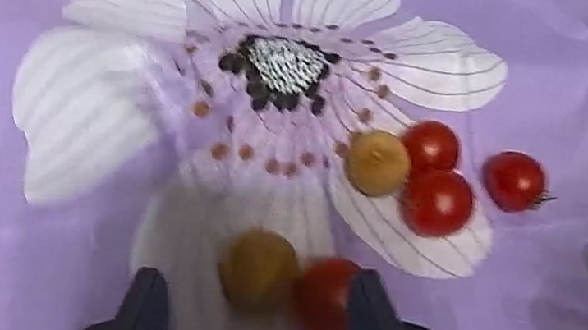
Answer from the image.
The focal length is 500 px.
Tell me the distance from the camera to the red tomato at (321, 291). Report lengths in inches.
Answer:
6.3 inches.
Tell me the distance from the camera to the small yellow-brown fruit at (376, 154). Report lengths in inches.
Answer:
7.9 inches.
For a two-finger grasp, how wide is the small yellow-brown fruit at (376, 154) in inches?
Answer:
Something like 1.1 inches.
